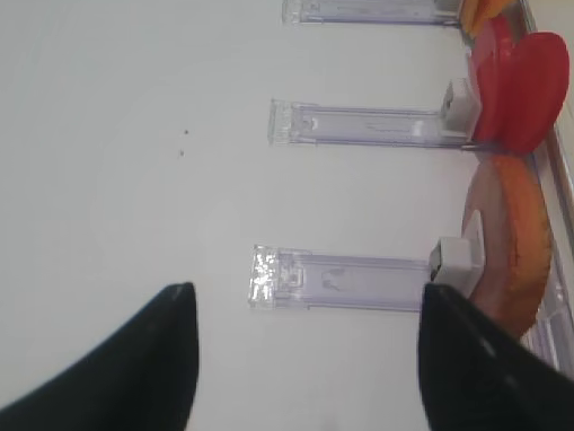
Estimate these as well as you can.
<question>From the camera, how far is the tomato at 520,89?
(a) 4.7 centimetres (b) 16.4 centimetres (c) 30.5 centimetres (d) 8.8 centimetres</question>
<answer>(c)</answer>
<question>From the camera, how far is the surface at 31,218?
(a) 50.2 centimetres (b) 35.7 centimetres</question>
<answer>(b)</answer>
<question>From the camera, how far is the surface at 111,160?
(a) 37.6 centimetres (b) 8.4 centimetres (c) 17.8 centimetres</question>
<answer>(a)</answer>
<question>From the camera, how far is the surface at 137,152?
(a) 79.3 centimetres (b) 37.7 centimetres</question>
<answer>(b)</answer>
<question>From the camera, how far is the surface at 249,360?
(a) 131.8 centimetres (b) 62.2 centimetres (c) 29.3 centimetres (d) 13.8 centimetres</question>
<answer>(c)</answer>
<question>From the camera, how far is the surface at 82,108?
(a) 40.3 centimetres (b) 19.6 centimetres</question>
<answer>(a)</answer>
